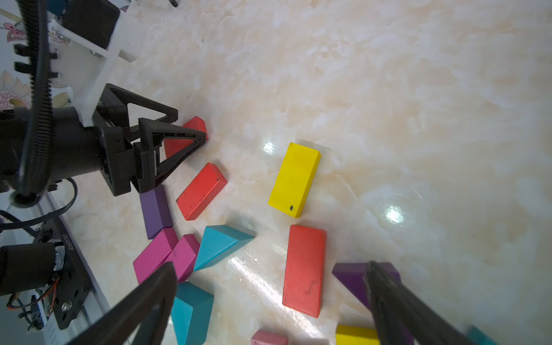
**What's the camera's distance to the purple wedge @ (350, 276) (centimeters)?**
12.9 cm.

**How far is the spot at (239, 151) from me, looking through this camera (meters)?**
0.226 m.

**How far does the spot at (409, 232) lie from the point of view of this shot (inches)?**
5.8 in.

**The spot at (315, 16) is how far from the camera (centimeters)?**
22.5 cm.

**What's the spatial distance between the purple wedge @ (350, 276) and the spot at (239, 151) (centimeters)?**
15.7 cm.

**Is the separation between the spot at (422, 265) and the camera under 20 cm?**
Yes.

